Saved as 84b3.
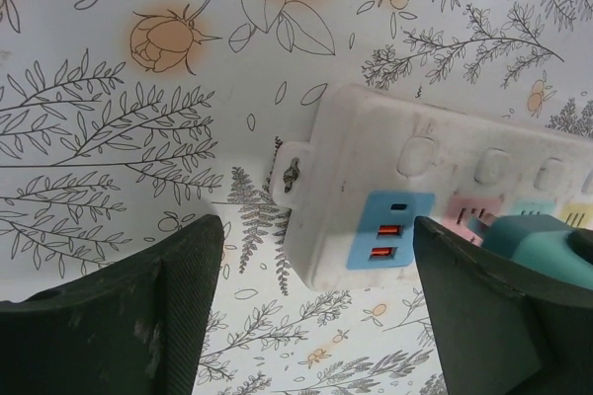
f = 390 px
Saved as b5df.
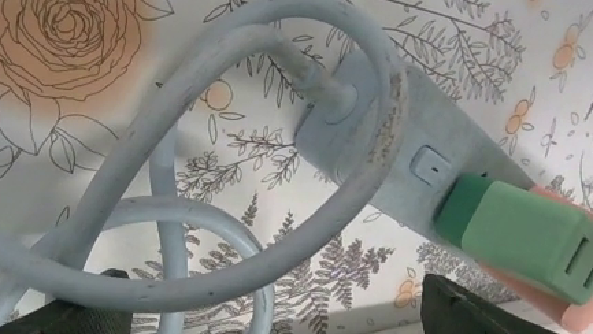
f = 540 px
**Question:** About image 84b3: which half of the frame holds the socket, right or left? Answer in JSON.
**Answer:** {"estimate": "right"}

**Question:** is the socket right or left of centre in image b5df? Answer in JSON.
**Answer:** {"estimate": "right"}

